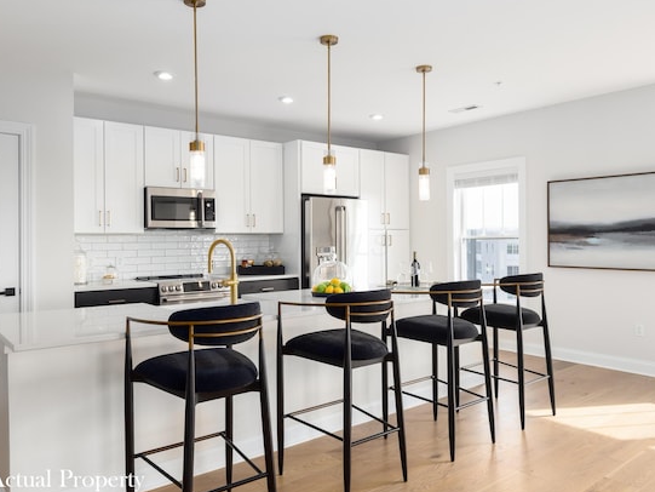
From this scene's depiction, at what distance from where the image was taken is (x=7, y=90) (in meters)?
3.88

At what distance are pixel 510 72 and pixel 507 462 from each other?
2924mm

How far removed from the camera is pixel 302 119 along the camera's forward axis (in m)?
5.78

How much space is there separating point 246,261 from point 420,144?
2628mm

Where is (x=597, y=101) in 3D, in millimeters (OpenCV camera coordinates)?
(2534, -1360, 5116)

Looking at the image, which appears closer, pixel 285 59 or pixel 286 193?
pixel 285 59

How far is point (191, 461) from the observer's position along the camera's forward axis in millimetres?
2065

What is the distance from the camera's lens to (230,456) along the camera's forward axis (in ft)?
8.81

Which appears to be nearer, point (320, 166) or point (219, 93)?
point (219, 93)

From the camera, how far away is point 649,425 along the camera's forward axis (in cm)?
358

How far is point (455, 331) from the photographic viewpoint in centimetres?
315

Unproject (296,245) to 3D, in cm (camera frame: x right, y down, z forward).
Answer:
(-34, -1, 574)

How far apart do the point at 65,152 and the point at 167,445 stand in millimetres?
2546

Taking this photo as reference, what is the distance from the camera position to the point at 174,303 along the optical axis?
4.75 meters

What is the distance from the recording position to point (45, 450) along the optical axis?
234 cm

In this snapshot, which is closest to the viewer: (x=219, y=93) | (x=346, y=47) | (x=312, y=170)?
(x=346, y=47)

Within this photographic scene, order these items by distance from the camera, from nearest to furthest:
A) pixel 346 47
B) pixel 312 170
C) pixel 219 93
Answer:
pixel 346 47 < pixel 219 93 < pixel 312 170

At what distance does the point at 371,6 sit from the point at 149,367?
2276 mm

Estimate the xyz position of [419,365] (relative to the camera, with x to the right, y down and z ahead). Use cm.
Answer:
(68, 88, 401)

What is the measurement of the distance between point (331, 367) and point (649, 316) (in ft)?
10.5

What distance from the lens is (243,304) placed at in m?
2.21

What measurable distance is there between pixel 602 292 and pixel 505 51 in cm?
263

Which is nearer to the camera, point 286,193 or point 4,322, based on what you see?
point 4,322
